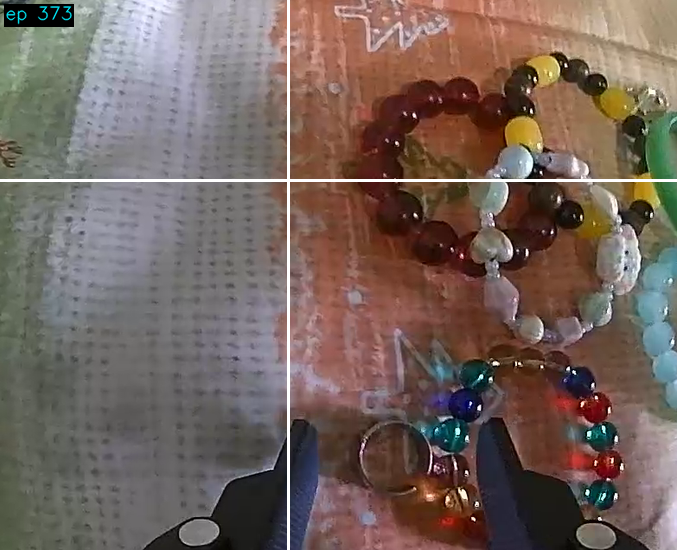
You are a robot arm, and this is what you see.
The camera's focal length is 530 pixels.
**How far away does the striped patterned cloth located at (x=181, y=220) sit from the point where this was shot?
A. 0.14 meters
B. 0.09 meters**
A.

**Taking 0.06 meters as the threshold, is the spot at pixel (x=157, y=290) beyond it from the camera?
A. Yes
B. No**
A.

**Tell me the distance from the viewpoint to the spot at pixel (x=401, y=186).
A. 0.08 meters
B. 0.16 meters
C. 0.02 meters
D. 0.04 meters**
B.

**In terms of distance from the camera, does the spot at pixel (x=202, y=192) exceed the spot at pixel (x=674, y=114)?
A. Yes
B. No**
B.

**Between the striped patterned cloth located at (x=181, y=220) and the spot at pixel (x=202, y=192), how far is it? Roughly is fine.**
0.01 meters

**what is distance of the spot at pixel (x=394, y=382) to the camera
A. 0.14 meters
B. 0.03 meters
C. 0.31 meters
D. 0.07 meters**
A.

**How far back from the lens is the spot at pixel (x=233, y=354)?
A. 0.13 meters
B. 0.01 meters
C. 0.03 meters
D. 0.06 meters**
A.

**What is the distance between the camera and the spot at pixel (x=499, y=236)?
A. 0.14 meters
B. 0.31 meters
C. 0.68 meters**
A.

